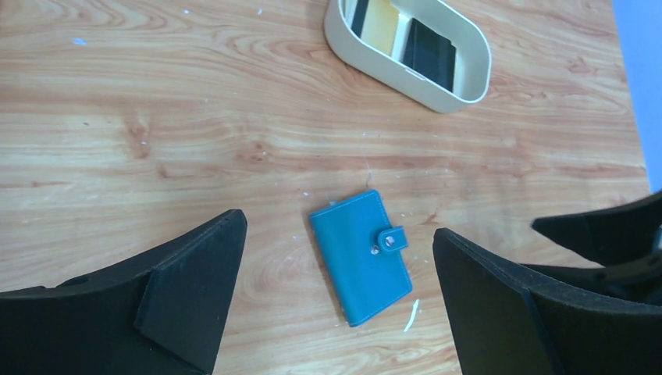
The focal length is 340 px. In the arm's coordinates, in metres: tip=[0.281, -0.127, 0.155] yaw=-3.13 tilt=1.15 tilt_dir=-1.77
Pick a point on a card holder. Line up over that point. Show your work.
Card holder: pixel (361, 244)
Going straight down, the gripper lands at: (260, 247)
Error right in the picture ≈ 0.087 m
Error up in the picture ≈ 0.007 m
Picture right, in the arm's axes = (cos(yaw), sin(yaw)) = (cos(-3.13), sin(-3.13)) = (-1.000, -0.012)
Picture up, in the arm's axes = (-sin(yaw), cos(yaw)) = (0.012, -1.000)
Move = error right × picture right + error up × picture up = 0.087 × (-1.000, -0.012) + 0.007 × (0.012, -1.000) = (-0.087, -0.008) m
Goal = tip + move = (0.281, -0.127) + (-0.087, -0.008) = (0.194, -0.135) m
Length of the move = √((-0.087)² + (-0.008)²) = 0.087 m
Lined up before the move (within 0.02 m)? 0.087 ≥ 0.02, so no
